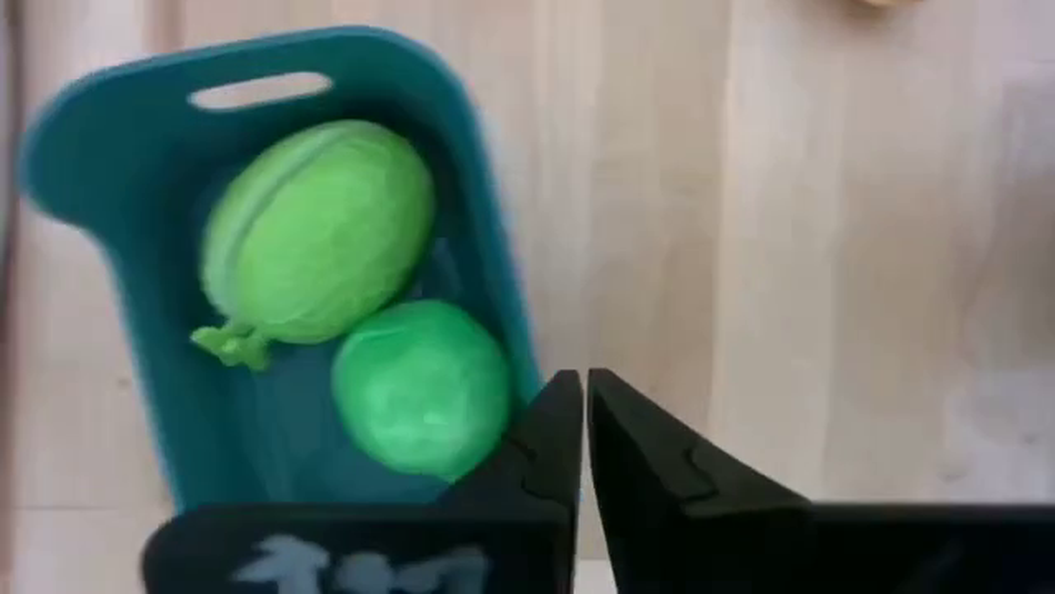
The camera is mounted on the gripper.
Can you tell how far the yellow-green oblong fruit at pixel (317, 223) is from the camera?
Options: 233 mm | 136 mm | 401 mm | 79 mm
136 mm
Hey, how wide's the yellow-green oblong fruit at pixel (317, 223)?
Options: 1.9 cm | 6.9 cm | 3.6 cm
6.9 cm
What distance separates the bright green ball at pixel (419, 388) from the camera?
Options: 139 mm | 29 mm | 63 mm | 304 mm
139 mm
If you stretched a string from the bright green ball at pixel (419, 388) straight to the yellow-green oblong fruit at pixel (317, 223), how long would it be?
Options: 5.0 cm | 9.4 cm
5.0 cm
